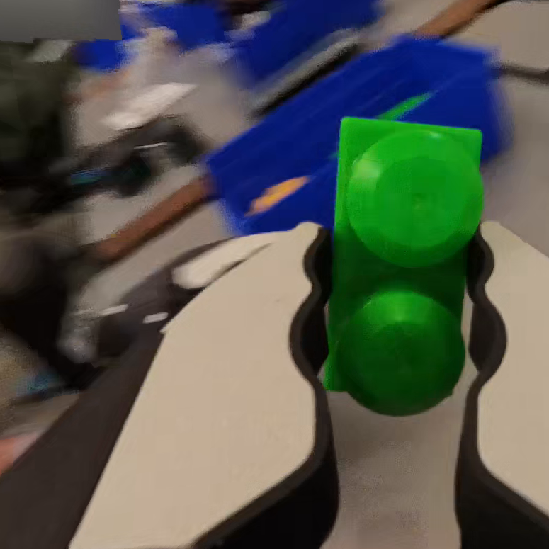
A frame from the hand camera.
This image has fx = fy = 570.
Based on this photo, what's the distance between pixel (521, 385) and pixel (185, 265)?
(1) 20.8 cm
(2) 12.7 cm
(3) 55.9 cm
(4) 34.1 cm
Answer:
(4)
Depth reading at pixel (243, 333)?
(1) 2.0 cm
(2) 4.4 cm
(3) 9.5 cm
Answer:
(3)
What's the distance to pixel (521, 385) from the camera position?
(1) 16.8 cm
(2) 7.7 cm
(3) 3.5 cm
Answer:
(2)
